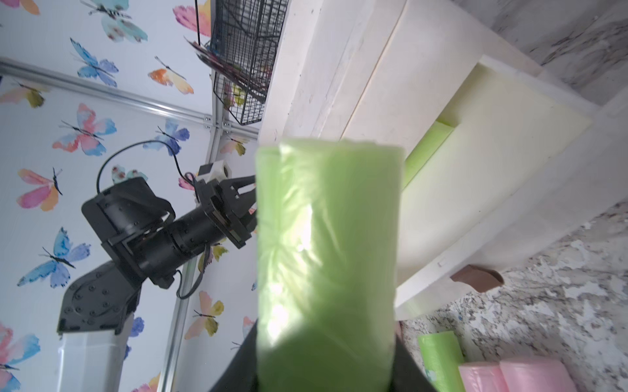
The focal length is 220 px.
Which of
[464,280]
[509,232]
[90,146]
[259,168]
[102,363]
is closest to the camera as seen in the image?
[259,168]

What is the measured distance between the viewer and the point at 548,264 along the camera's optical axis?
228 mm

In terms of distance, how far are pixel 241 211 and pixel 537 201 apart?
28.7cm

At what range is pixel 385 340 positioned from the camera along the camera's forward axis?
0.061 meters

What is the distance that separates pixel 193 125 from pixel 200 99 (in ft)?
0.368

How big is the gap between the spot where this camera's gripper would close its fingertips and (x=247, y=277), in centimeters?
69.9

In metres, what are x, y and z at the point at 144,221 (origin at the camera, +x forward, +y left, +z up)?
(0.265, 0.207, -0.030)

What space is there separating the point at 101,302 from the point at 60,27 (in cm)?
64.7

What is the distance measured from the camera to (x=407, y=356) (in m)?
0.066

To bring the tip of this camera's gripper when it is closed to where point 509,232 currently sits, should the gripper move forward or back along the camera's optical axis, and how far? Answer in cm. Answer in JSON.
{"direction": "forward", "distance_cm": 5.1}

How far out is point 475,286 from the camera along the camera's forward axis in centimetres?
18.4

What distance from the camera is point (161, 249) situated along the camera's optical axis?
0.270 metres

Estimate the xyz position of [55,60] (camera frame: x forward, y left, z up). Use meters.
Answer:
(0.586, 0.694, 0.333)

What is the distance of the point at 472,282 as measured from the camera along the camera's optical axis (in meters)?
0.181

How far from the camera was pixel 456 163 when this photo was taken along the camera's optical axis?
0.806ft

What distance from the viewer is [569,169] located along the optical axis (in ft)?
0.396

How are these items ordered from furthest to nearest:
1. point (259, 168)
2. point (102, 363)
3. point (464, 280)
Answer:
1. point (102, 363)
2. point (464, 280)
3. point (259, 168)

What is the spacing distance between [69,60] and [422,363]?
103.2 centimetres

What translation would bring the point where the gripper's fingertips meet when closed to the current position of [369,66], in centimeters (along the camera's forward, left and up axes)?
(6.2, -3.8, 13.6)

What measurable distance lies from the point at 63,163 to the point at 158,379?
606 mm

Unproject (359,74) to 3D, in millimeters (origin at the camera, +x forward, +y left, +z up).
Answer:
(160, -32, 82)

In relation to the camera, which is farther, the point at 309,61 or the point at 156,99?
the point at 156,99

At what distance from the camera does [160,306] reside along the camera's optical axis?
60.0cm

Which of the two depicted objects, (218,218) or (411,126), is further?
(218,218)

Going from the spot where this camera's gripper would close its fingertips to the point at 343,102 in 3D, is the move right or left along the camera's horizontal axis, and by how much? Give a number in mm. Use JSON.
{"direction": "right", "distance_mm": 21}

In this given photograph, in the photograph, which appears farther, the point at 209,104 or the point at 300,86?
the point at 209,104

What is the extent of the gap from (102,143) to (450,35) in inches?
34.98
